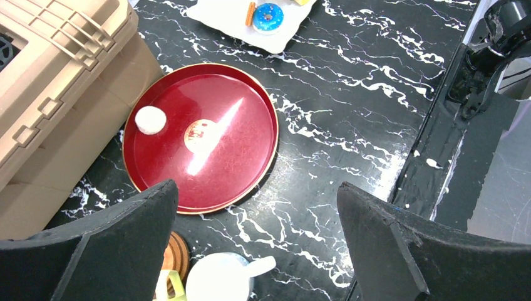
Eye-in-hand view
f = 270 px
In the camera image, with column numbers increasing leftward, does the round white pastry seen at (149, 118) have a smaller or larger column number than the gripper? larger
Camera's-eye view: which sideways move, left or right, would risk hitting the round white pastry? left
